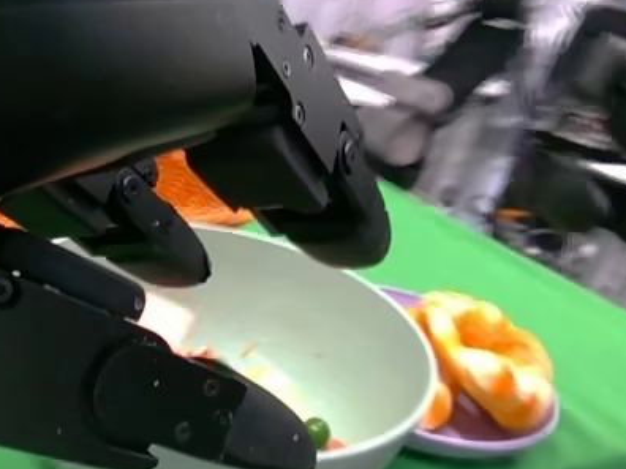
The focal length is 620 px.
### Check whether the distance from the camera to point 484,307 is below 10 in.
No

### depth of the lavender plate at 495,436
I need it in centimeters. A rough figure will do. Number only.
39

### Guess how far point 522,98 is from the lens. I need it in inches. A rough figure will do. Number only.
104

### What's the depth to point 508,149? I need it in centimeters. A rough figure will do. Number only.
271

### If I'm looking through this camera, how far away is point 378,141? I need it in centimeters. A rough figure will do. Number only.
205

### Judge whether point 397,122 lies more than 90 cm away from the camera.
Yes

